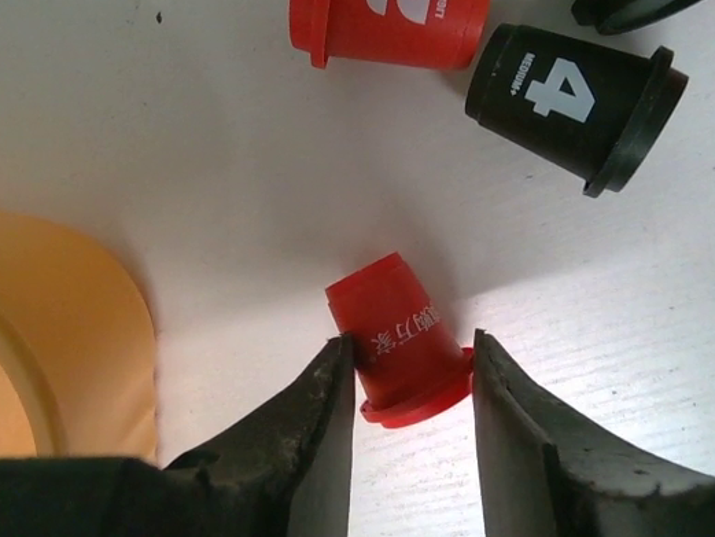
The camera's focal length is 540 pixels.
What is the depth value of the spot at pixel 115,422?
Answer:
Looks like 16.0 centimetres.
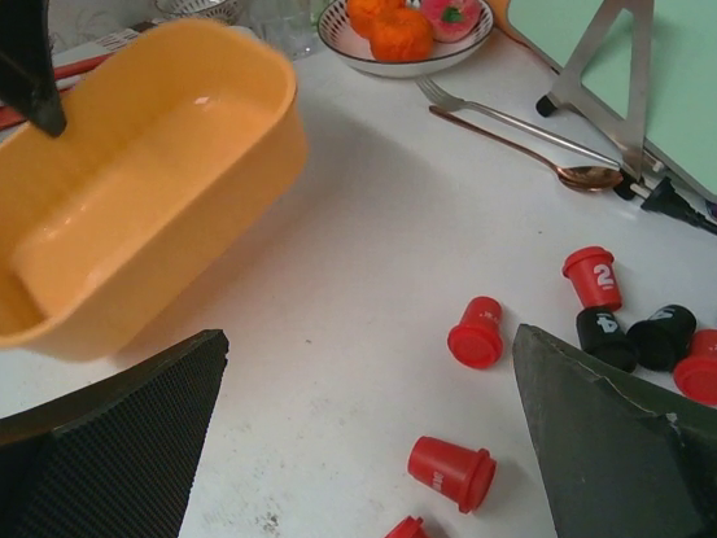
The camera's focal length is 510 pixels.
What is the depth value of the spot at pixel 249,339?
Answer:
Looks like 37.3 centimetres.
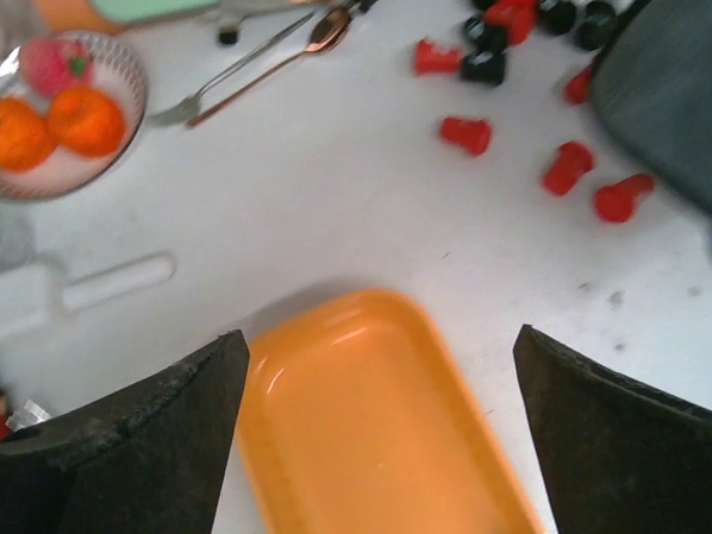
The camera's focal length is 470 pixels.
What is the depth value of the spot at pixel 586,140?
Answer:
Looks like 45.1 centimetres.
